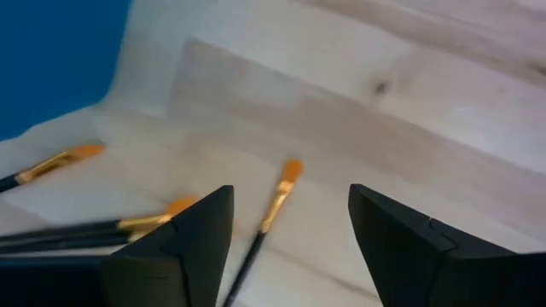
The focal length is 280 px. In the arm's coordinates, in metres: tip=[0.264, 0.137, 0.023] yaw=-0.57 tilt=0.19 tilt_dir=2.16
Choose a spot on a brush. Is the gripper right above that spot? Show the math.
Brush: pixel (293, 170)
Spot straight below the gripper: (304, 167)
Gap right in the image ≈ -0.006 m
Gap up in the image ≈ -0.002 m
Image right, in the arm's axes = (cos(yaw), sin(yaw)) = (cos(-0.57), sin(-0.57)) = (0.842, -0.540)
Image up, in the arm's axes = (-sin(yaw), cos(yaw)) = (0.540, 0.842)
Move = gap right * image right + gap up * image up = -0.006 * (0.842, -0.540) + (-0.002) * (0.540, 0.842) = (-0.006, 0.002) m
Goal = tip + move = (0.264, 0.137) + (-0.006, 0.002) = (0.258, 0.139) m
Length of the move = sqrt((-0.006)^2 + 0.002^2) = 0.006 m
Lined up (within 0.02 m)? 0.006 < 0.02, so yes
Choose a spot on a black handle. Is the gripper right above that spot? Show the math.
Black handle: pixel (252, 251)
Spot straight below the gripper: (304, 167)
Gap right in the image ≈ -0.028 m
Gap up in the image ≈ -0.053 m
Image right, in the arm's axes = (cos(yaw), sin(yaw)) = (cos(-0.57), sin(-0.57)) = (0.842, -0.540)
Image up, in the arm's axes = (-sin(yaw), cos(yaw)) = (0.540, 0.842)
Move = gap right * image right + gap up * image up = -0.028 * (0.842, -0.540) + (-0.053) * (0.540, 0.842) = (-0.052, -0.030) m
Goal = tip + move = (0.264, 0.137) + (-0.052, -0.030) = (0.212, 0.107) m
Length of the move = sqrt((-0.052)^2 + (-0.030)^2) = 0.060 m
Lined up (within 0.02 m)? 0.060 >= 0.02, so no
